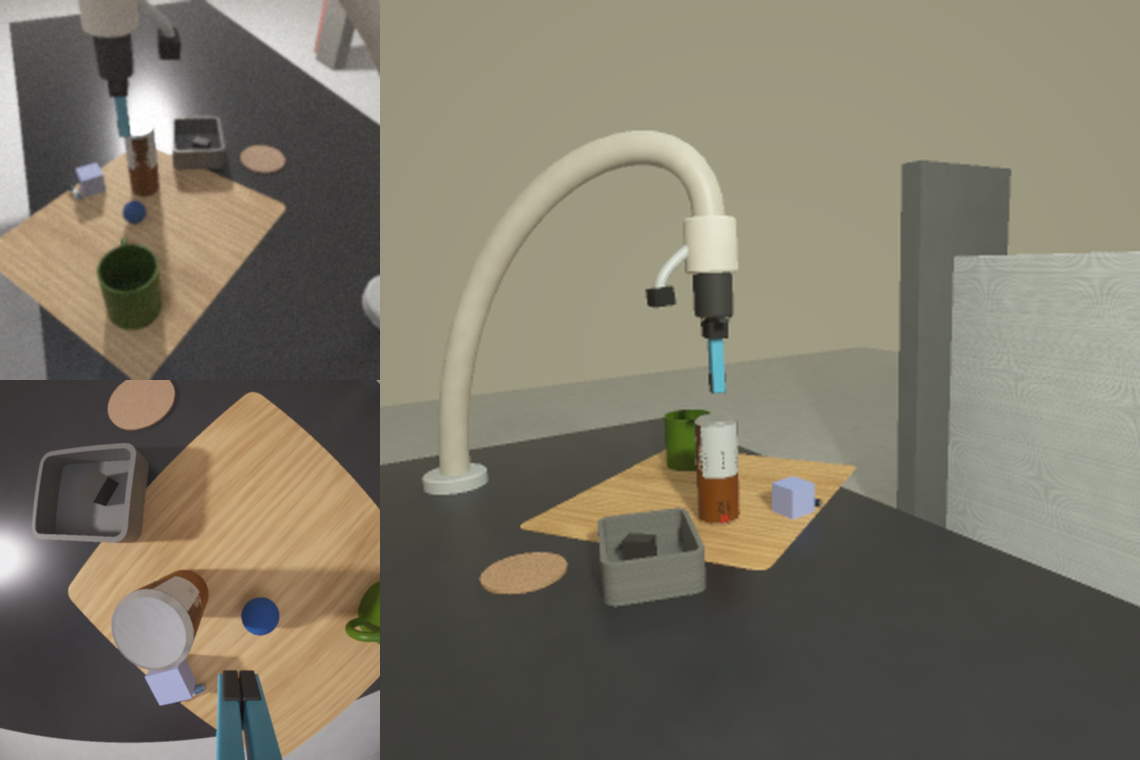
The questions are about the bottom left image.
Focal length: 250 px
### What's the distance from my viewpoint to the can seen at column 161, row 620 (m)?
0.143 m.

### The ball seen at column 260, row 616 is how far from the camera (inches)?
9.0 in.

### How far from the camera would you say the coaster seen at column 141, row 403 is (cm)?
26.1 cm.

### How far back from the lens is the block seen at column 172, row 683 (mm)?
249 mm.

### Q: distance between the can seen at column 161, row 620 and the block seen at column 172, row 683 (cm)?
13.9 cm.

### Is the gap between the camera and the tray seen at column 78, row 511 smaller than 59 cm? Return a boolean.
True

